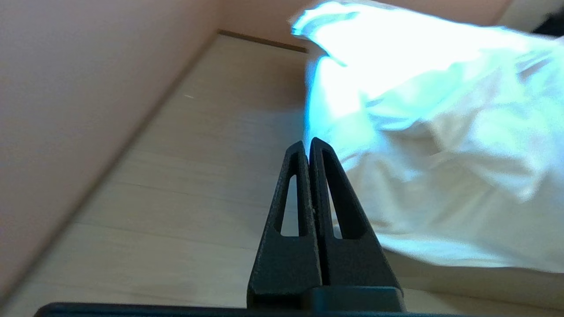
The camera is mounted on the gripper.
[request] What depth would a depth sensor at the camera report for the spot at (x=165, y=287)?
[reply] 80.4 cm.
[request] Could you estimate how far the spot at (x=124, y=274) is from the camera?
[reply] 79.8 cm.
[request] Compared to the spot at (x=41, y=118), how much farther from the lens is the spot at (x=107, y=160)?
[reply] 33.1 cm.
[request] Can you tell how much farther the camera is from the spot at (x=120, y=126) than from the spot at (x=396, y=160)?
[reply] 45.4 cm.
